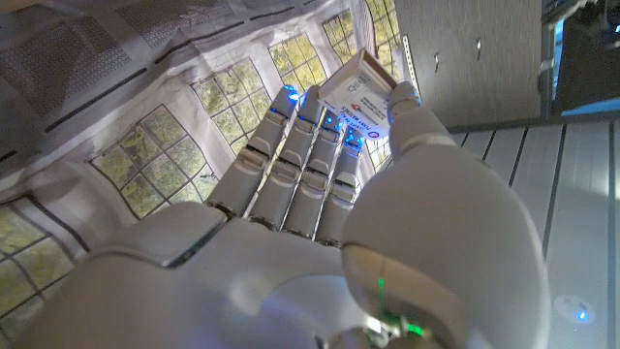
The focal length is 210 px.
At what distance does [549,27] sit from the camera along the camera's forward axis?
4.031ft

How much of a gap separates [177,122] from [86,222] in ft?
0.77

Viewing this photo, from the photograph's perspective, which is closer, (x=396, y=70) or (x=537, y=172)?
(x=396, y=70)

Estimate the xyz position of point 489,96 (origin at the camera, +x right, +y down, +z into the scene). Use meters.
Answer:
(1.311, -0.591, 1.607)

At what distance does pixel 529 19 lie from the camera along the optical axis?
1.25 m

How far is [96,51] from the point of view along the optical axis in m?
0.39

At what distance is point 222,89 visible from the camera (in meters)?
0.49

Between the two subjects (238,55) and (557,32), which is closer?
(238,55)

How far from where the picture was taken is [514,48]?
53.74 inches

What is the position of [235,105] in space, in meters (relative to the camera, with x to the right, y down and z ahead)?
(-0.187, -0.170, 0.514)

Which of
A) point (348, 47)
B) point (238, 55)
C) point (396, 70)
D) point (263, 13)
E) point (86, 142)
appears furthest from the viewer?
point (396, 70)

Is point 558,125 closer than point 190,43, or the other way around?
point 190,43

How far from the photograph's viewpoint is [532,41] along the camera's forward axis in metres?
1.30

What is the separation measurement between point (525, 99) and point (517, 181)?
1.913ft

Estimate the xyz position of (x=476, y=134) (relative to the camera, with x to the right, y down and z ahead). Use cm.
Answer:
(133.1, -36.3, 176.8)

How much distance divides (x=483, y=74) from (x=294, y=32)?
62.76 inches

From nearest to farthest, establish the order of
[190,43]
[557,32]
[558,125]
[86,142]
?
[86,142] < [190,43] < [557,32] < [558,125]

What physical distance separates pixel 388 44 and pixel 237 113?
2.358 ft

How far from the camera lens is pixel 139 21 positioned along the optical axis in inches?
16.64

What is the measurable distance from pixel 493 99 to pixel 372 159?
1369 mm

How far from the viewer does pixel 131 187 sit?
0.42 m

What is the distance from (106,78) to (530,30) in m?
2.00

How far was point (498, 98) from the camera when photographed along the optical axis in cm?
158.5
